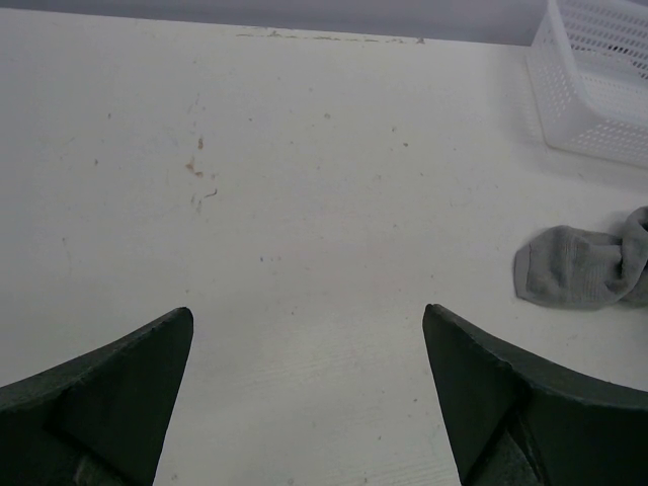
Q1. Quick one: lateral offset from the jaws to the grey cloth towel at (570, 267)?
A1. 28.6 cm to the right, approximately.

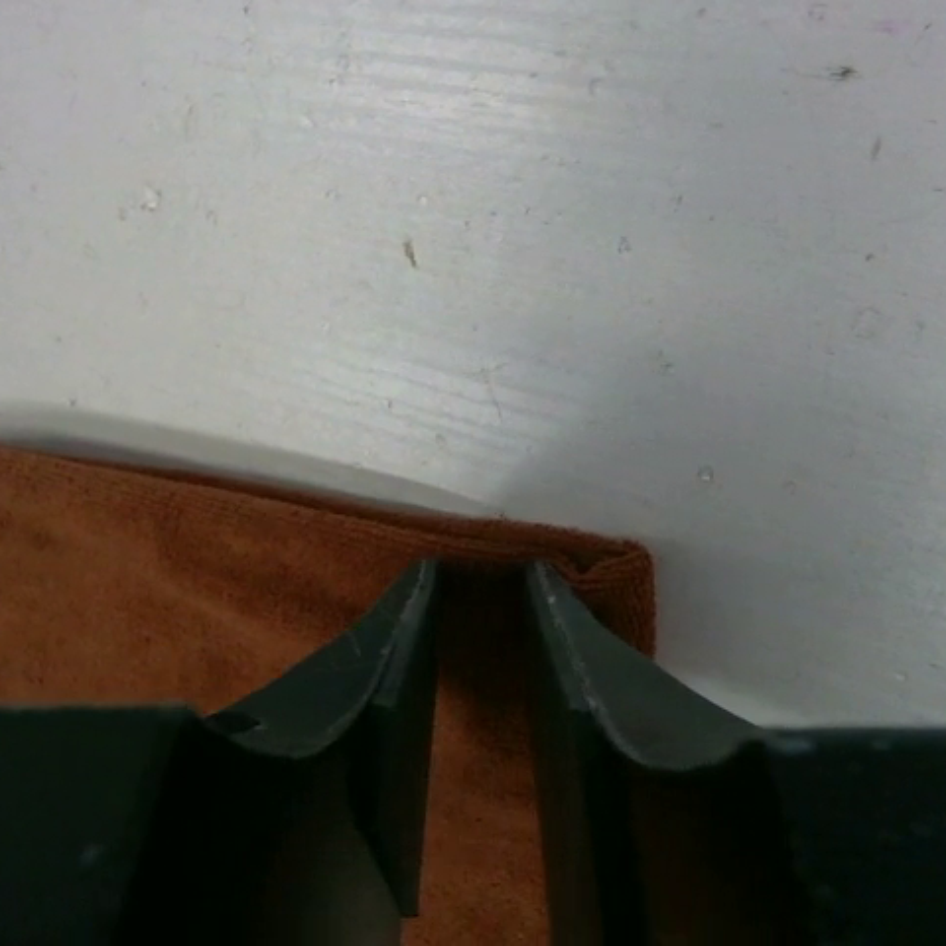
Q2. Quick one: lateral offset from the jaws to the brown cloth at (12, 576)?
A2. 12.0 cm to the left, approximately.

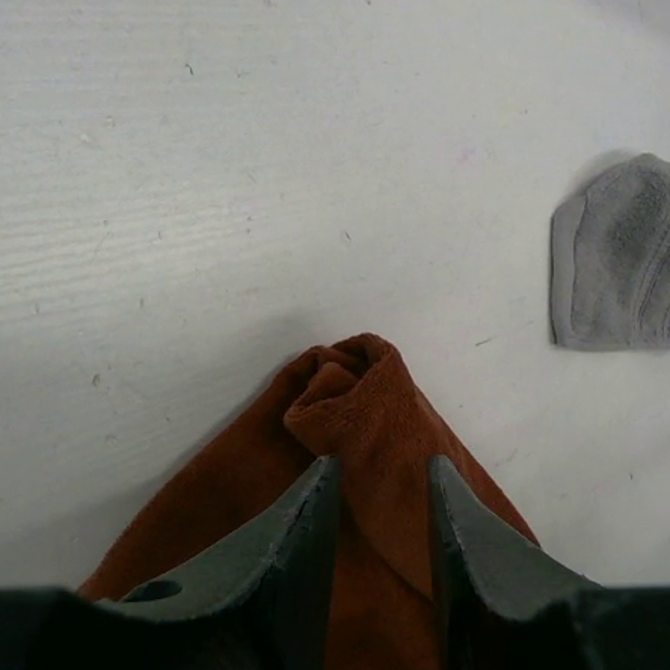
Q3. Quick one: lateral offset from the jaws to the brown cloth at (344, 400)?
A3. 1.5 cm to the left, approximately.

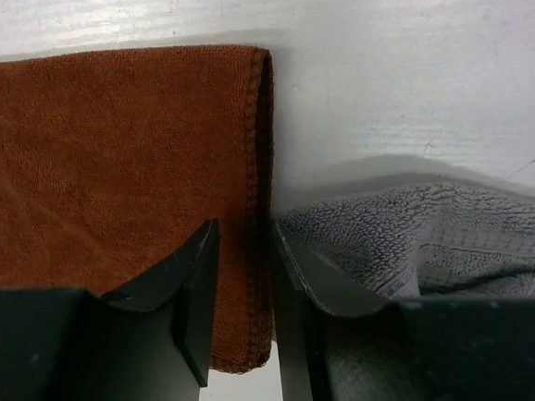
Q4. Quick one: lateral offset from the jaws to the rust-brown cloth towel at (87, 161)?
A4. 7.0 cm to the left, approximately.

